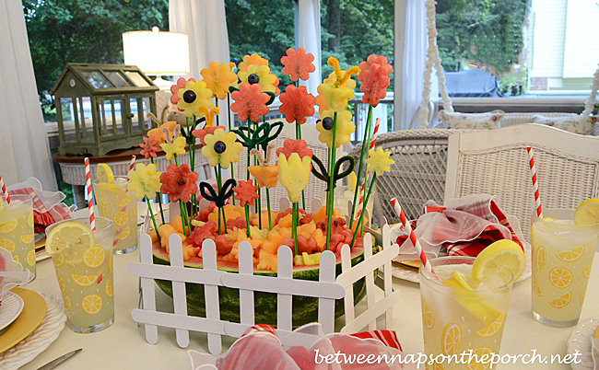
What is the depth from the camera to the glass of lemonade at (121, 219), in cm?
109.0
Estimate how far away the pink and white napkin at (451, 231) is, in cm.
96.0
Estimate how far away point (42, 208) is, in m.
1.241
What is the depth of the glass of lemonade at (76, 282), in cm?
72.9
